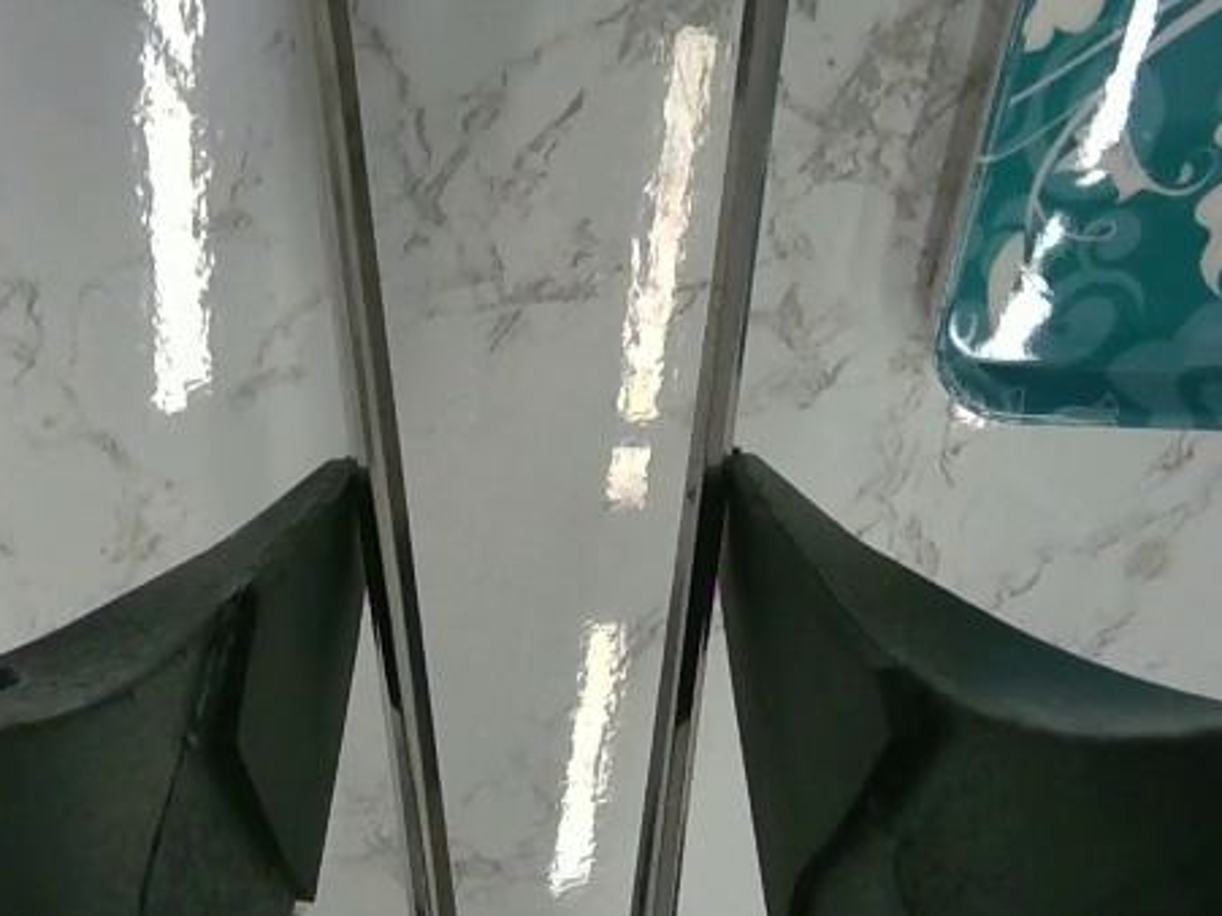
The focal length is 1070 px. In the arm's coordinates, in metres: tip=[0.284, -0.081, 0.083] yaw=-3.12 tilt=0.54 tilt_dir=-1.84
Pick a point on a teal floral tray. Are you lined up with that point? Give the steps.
Teal floral tray: pixel (1180, 237)
Spot straight below the gripper: (483, 321)
Offset right in the image ≈ 0.150 m
Offset up in the image ≈ 0.012 m
Image right, in the arm's axes = (cos(yaw), sin(yaw)) = (cos(-3.12), sin(-3.12)) = (-1.000, -0.022)
Image up, in the arm's axes = (-sin(yaw), cos(yaw)) = (0.022, -1.000)
Move = offset right × image right + offset up × image up = 0.150 × (-1.000, -0.022) + 0.012 × (0.022, -1.000) = (-0.150, -0.015) m
Target = tip + move = (0.284, -0.081) + (-0.150, -0.015) = (0.134, -0.096) m
Length of the move = √((-0.150)² + (-0.015)²) = 0.151 m
Lined up (within 0.02 m)? 0.151 ≥ 0.02, so no
